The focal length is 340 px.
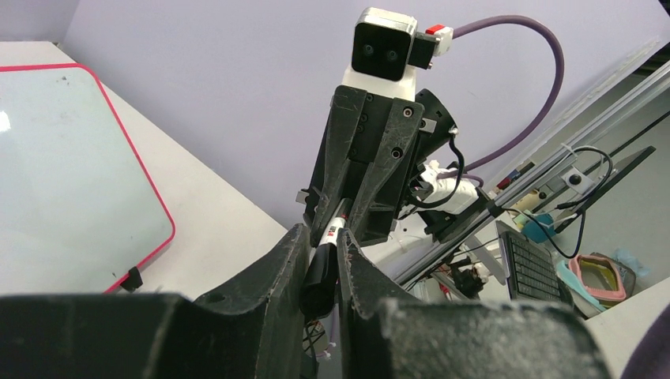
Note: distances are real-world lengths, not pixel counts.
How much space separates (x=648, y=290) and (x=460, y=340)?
9.356ft

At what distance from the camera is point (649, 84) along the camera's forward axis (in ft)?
2.176

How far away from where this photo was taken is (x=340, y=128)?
0.229m

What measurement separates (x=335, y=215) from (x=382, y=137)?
69 millimetres

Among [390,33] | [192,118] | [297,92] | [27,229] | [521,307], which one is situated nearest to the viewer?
[521,307]

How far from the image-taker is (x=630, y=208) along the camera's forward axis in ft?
8.967

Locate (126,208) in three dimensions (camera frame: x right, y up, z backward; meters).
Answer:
(-0.313, -0.022, -0.514)

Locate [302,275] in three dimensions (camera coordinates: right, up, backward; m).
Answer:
(-0.010, -0.028, -0.115)

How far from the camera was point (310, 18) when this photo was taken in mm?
729

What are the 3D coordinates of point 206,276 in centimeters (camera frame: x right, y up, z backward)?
(-23.0, -15.1, -62.1)

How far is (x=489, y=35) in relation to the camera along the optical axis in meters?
0.745

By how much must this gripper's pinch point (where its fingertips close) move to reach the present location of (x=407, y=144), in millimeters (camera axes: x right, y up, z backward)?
(55, 50, -80)

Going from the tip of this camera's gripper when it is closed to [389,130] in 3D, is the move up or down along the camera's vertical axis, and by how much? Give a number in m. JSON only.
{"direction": "up", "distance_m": 0.059}

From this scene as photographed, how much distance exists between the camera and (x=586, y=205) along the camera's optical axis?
0.620m

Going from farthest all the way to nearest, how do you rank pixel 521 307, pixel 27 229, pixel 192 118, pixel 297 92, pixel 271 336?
1. pixel 192 118
2. pixel 297 92
3. pixel 27 229
4. pixel 271 336
5. pixel 521 307

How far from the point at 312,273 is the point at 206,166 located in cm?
79.4

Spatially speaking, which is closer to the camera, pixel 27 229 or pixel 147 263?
pixel 27 229

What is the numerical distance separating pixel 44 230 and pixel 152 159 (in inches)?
14.02

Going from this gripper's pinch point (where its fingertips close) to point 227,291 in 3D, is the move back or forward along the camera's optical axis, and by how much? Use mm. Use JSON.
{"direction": "back", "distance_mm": 71}

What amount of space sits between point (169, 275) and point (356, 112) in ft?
1.592

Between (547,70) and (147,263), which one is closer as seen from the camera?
(147,263)

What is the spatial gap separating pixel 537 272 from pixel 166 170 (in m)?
0.855

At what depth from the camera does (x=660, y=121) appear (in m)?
3.124

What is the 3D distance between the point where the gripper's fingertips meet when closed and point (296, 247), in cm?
3.6

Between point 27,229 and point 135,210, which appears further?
point 135,210

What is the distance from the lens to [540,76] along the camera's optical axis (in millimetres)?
769

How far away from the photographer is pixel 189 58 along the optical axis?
2.600 feet
